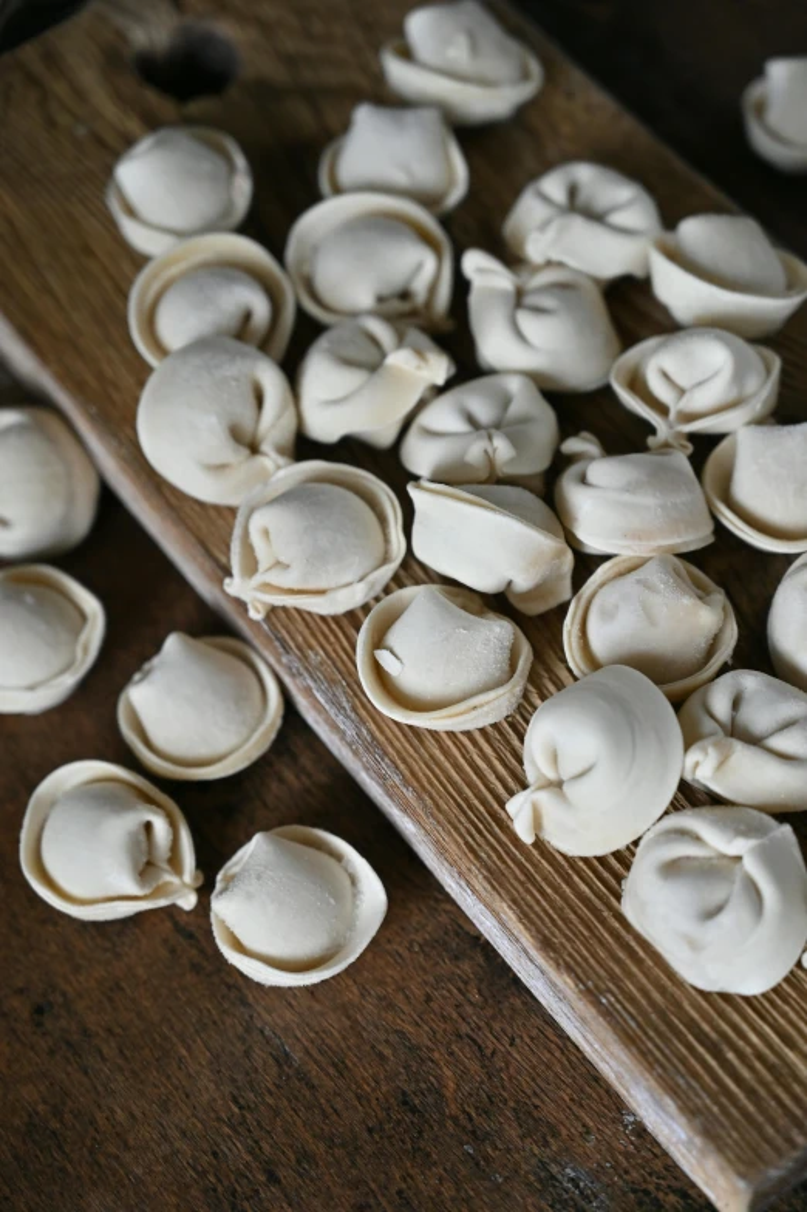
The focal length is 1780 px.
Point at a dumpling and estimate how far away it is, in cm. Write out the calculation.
Pixel: (599, 764)
Opposite edges: (551, 844), (648, 679)
Span in the image = √((648 - 551)² + (844 - 679)²) = 191 px
Actual span ≈ 3.7 cm
Distance = focal length · actual span / span in the image = 1780 · 3.7 / 191 = 34.5 cm
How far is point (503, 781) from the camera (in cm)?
36.3
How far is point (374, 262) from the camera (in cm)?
40.9
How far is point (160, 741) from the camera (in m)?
0.39
